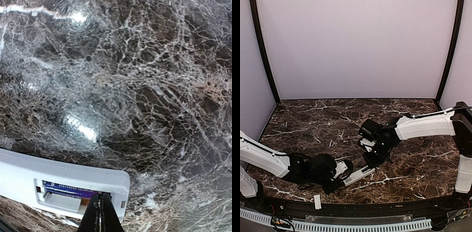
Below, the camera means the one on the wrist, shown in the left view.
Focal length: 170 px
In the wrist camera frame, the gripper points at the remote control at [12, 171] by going up.
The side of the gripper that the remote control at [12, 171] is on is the left.
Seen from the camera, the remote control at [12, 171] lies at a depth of 3.9 in.
